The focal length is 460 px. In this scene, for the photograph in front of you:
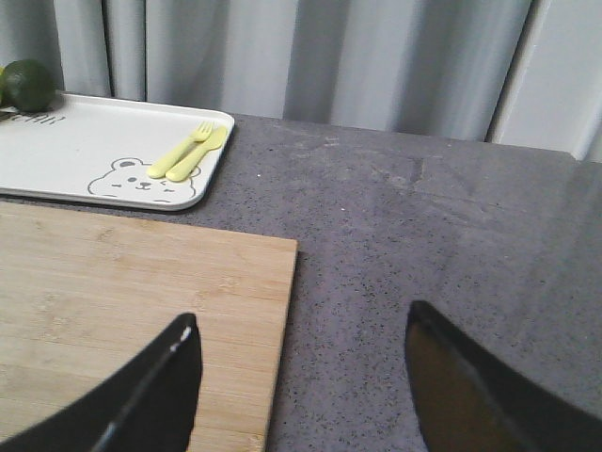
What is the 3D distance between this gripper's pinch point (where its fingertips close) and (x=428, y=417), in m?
0.032

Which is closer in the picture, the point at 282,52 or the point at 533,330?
the point at 533,330

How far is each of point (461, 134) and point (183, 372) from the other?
72.1 centimetres

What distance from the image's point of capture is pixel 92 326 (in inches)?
13.15

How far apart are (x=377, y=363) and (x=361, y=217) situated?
0.199 m

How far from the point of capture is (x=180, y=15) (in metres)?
0.684

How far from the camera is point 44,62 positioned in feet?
2.433

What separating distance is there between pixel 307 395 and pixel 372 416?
4.6 centimetres

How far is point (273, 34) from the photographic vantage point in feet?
2.262

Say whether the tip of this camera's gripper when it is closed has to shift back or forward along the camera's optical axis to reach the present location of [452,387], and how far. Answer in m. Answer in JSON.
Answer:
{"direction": "back", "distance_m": 0.032}

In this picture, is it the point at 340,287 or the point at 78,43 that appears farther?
the point at 78,43

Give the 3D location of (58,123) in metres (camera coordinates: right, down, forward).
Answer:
(-0.325, -0.124, 0.635)

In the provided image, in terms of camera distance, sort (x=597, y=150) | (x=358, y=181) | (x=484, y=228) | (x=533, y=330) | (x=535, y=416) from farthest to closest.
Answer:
(x=597, y=150), (x=358, y=181), (x=484, y=228), (x=533, y=330), (x=535, y=416)

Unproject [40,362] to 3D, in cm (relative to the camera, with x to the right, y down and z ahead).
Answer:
(-16.9, 9.6, 30.6)

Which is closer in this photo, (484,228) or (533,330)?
(533,330)

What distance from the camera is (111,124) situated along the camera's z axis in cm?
64.8

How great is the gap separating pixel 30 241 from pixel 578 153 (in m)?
0.729

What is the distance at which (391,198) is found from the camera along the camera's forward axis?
557 millimetres

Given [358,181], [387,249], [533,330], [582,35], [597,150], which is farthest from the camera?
[597,150]

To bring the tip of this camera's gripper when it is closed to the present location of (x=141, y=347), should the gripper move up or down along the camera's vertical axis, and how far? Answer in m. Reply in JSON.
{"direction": "down", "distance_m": 0.059}

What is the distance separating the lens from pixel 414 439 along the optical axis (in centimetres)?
30.1

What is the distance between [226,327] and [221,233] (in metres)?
0.117

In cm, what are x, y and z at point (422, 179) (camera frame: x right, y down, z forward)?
(16.3, -4.7, 60.7)

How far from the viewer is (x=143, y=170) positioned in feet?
1.815

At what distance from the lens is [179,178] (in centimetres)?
53.8

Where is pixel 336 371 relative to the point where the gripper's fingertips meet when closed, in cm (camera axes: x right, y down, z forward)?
(2.5, 8.2, 22.2)

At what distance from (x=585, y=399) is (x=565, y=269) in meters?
0.164
